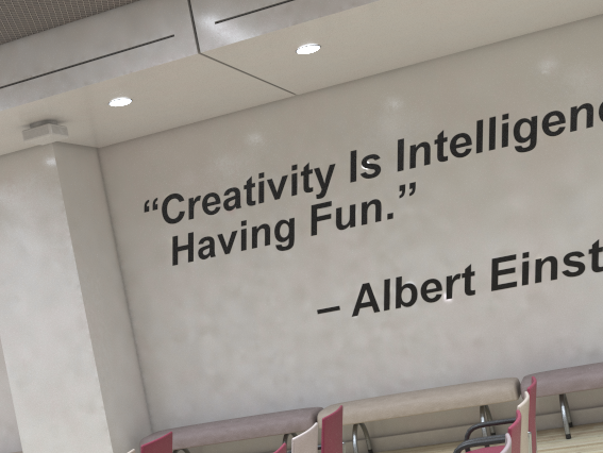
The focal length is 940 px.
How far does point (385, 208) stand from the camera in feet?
29.3

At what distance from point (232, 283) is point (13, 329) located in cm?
220

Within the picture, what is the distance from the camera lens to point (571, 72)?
8443 mm

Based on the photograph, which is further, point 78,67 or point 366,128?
point 366,128

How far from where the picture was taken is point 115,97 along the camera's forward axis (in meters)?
7.74

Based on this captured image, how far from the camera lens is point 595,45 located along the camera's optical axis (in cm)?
838

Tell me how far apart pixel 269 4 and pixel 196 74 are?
1.06m

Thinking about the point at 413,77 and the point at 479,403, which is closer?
the point at 479,403

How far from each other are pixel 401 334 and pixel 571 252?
1721mm

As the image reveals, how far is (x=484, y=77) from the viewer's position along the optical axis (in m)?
8.67

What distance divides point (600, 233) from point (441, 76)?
2017 mm

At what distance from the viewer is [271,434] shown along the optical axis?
8.67 meters

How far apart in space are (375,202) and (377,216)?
0.43 ft

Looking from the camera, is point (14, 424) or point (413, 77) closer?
point (413, 77)

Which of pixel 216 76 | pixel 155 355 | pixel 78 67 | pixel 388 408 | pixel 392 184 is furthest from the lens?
pixel 155 355

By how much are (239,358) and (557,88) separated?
396 cm

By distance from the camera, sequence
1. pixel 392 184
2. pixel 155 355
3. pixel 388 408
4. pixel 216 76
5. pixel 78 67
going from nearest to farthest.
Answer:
pixel 78 67, pixel 216 76, pixel 388 408, pixel 392 184, pixel 155 355

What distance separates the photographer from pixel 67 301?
9008 millimetres

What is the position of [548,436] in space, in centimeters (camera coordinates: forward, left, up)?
(811, -214, -182)

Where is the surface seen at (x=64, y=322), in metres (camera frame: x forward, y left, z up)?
(9.02, 2.29, -0.93)

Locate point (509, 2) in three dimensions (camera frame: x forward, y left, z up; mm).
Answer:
(7289, -1580, 1693)

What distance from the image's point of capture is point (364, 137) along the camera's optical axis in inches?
354

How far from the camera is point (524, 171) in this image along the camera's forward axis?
8.56 metres
